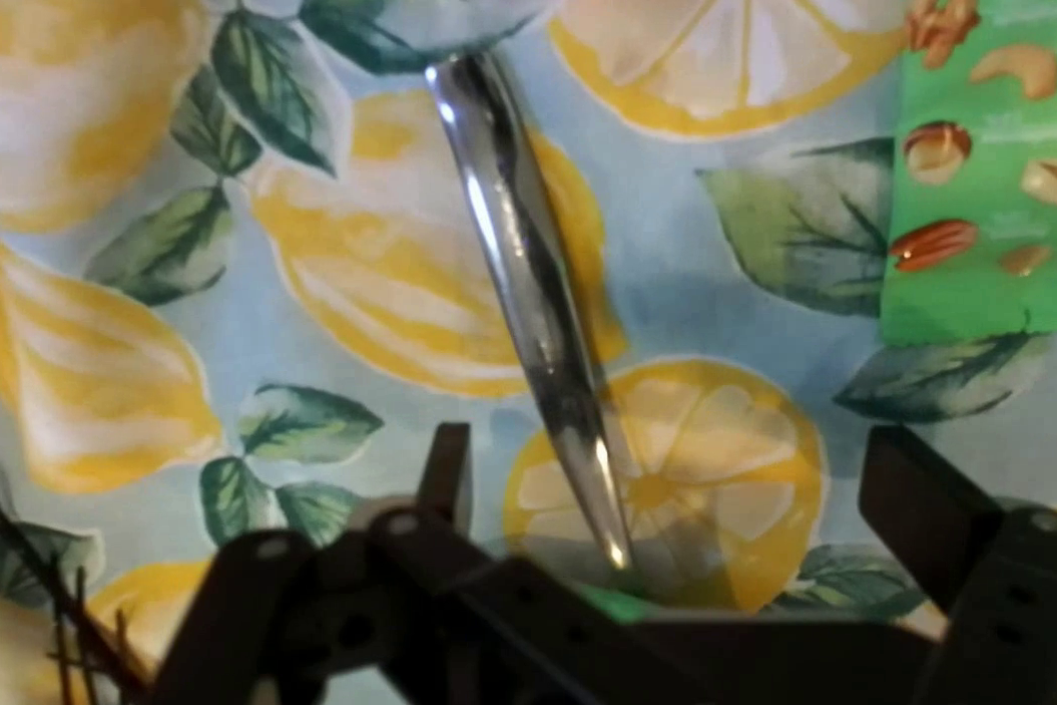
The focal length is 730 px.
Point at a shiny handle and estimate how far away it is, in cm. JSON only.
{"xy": [502, 179], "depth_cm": 15.3}
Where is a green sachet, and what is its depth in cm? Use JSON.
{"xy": [1032, 182], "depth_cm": 13.1}
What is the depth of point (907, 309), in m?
0.152
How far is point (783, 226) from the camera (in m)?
0.150
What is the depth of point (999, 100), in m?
0.126
